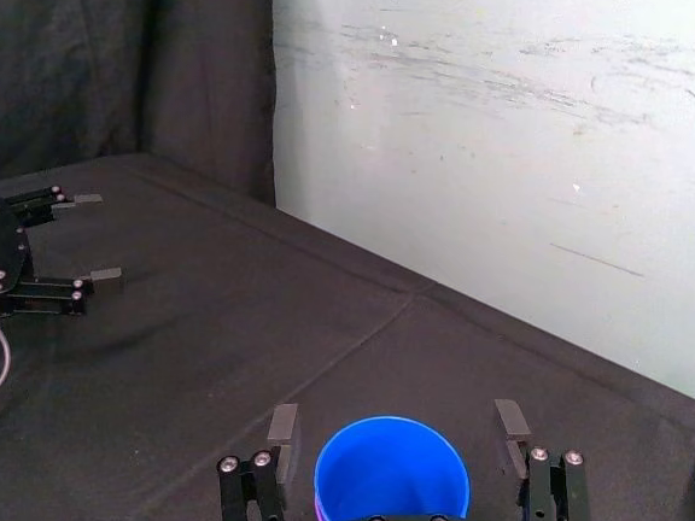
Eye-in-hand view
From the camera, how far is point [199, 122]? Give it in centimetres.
75.8 centimetres, roughly.

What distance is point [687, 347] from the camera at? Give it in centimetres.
Around 57.8 centimetres.

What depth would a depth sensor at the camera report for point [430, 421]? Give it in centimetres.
It's roughly 33.2 centimetres from the lens.

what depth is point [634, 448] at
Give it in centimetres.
About 31.3 centimetres.

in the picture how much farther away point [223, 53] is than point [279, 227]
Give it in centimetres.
12.4 centimetres behind.

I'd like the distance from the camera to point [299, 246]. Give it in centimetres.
Its depth is about 53.9 centimetres.

